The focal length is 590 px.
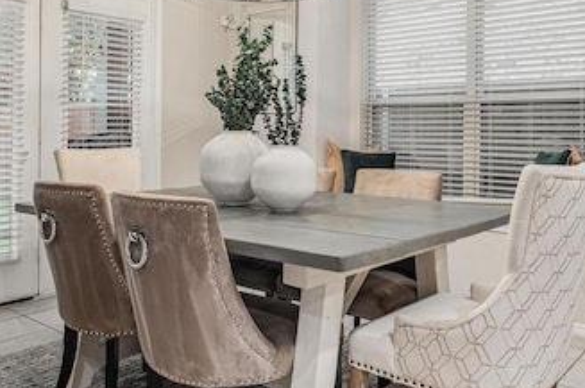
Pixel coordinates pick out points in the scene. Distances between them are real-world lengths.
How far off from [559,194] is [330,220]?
2.57ft

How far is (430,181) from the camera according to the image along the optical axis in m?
2.82

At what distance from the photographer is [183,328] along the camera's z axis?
165cm

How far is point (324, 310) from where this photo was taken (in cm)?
166

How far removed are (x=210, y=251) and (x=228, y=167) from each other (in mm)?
837

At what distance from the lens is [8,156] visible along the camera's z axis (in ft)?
12.1

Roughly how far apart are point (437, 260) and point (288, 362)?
0.77 m

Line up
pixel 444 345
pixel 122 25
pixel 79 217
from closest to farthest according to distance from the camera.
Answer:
pixel 444 345
pixel 79 217
pixel 122 25

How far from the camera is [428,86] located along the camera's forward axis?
417cm

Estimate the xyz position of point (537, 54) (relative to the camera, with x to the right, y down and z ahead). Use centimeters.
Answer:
(159, -90, 362)

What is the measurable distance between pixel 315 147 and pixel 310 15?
99 centimetres

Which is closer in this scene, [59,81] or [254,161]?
[254,161]

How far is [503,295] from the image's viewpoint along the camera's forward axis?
149cm

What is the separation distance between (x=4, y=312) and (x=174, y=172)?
1502 mm

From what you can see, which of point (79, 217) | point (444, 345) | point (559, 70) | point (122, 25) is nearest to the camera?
point (444, 345)

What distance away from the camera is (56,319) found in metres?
3.60

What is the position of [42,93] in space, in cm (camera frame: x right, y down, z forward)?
(-159, -65, 381)

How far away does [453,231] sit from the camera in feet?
5.84

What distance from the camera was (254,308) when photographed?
6.77 ft

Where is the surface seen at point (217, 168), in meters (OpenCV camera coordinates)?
(-0.29, -0.11, 2.36)

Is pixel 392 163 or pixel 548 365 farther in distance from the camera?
pixel 392 163

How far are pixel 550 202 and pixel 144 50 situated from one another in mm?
3550

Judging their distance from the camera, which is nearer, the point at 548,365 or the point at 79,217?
the point at 548,365
